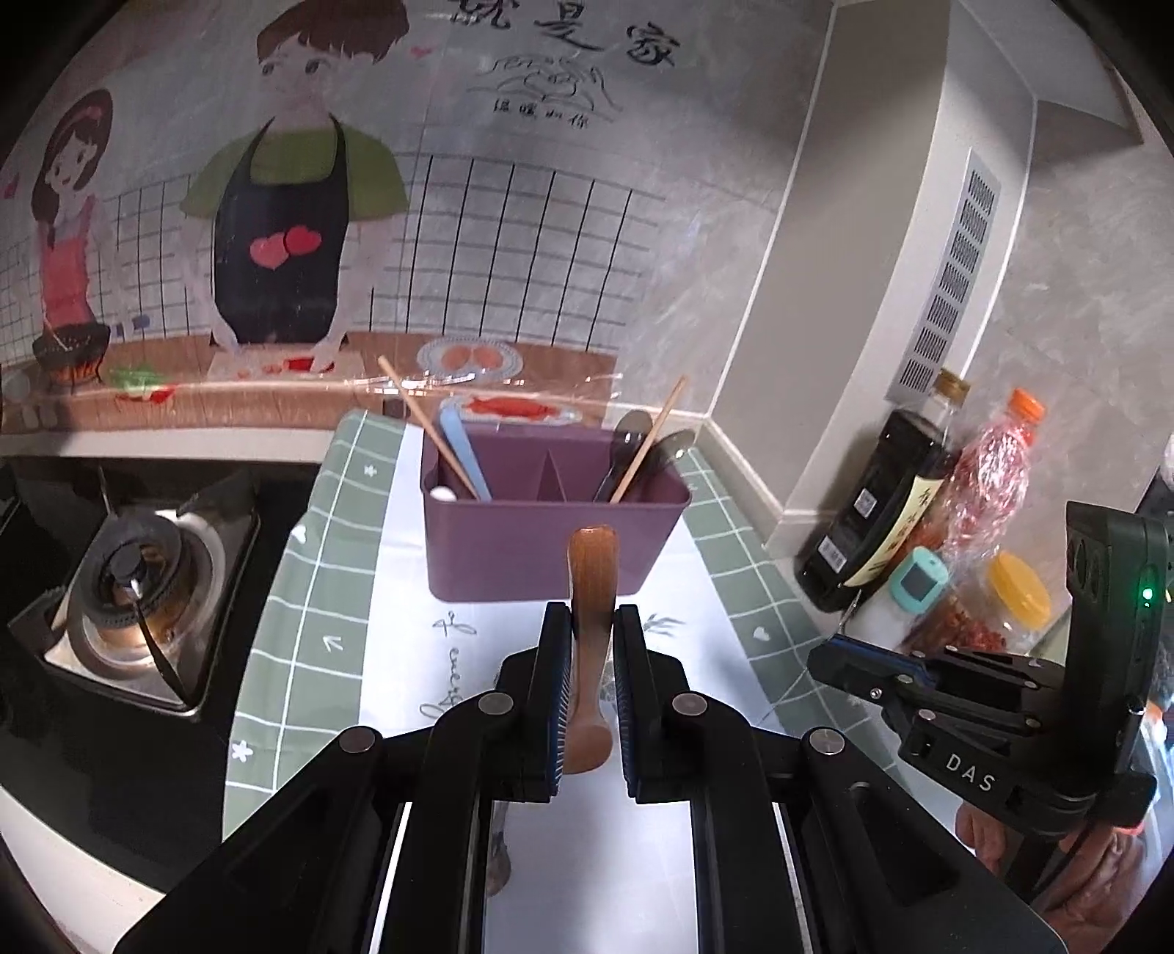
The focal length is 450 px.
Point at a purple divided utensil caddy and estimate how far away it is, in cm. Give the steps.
Position in the image: (503, 548)
Endpoints: (424, 513), (681, 513)
Span in pixels = 681 − 424 = 257 px
True span ≈ 17.9 cm
Distance from the camera = focal length × true span ÷ span in pixels = 450 × 17.9 ÷ 257 = 31.3 cm
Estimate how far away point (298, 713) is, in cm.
21.3
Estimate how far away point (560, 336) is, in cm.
48.1
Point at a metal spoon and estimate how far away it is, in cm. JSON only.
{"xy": [633, 425], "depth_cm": 36.8}
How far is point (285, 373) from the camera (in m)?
0.415
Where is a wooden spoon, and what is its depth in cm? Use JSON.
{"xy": [593, 555], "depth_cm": 10.4}
